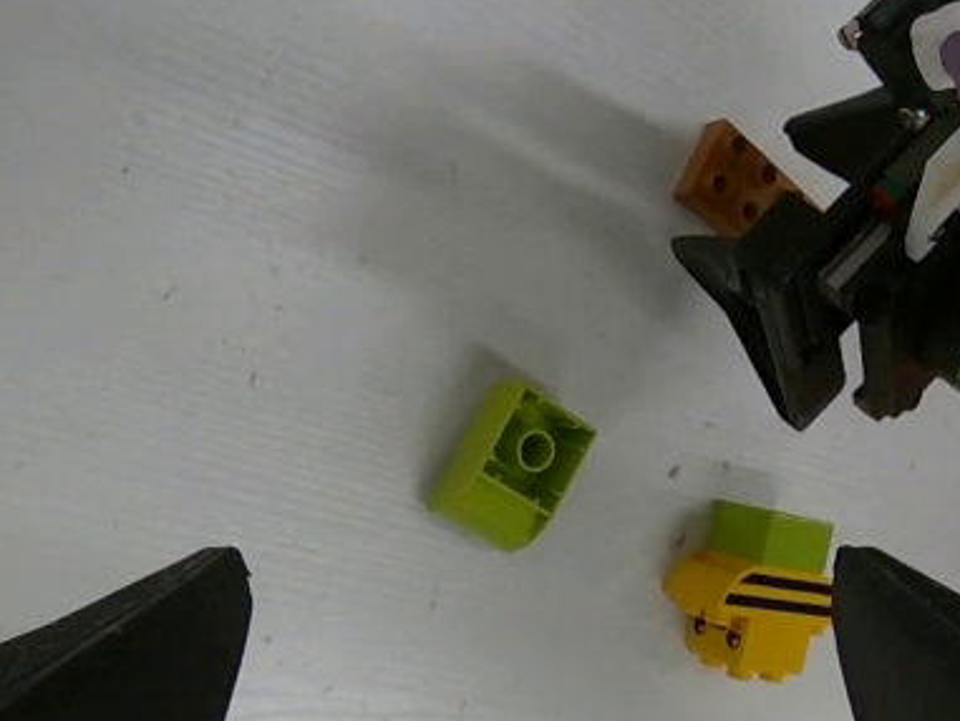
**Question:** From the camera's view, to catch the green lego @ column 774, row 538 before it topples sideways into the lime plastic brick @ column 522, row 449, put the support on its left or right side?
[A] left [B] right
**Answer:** A

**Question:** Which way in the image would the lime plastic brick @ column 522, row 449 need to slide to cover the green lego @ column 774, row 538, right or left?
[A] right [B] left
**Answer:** A

